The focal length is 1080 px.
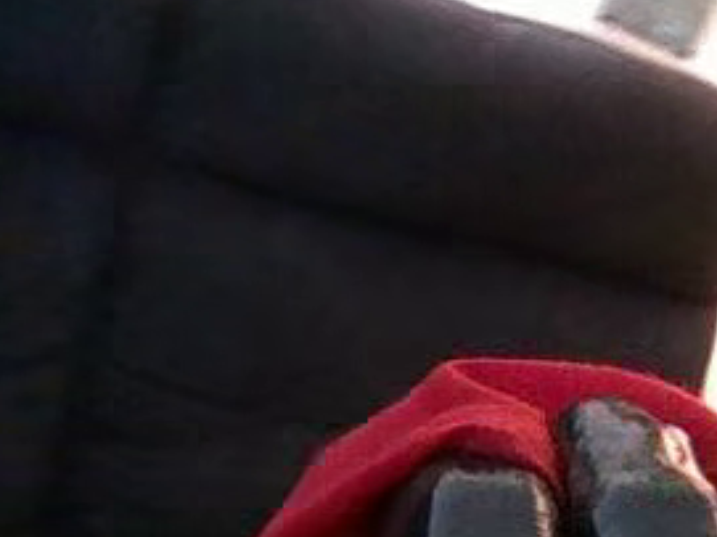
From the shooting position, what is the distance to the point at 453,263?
961 millimetres

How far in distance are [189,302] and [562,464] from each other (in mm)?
825

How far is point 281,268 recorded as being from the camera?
0.909 meters

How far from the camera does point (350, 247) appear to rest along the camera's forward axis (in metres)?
0.922

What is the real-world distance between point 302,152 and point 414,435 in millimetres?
789

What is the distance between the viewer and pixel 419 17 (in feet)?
2.901

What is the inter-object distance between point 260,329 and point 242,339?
0.018 meters

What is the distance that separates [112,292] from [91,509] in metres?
0.182

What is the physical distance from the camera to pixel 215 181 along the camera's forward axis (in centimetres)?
87.2

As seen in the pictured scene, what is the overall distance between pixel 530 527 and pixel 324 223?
33.11 inches

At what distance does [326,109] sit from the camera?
0.873m

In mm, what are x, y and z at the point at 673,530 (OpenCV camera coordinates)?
(20, 17, 67)

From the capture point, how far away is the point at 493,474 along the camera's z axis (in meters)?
0.080

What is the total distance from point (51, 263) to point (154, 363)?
114 mm

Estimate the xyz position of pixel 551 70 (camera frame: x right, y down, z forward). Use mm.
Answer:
(166, -168, 925)

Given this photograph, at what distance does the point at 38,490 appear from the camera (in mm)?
882

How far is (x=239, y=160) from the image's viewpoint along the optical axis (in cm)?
86.5

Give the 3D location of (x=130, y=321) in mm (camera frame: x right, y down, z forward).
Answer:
(-182, 44, 887)
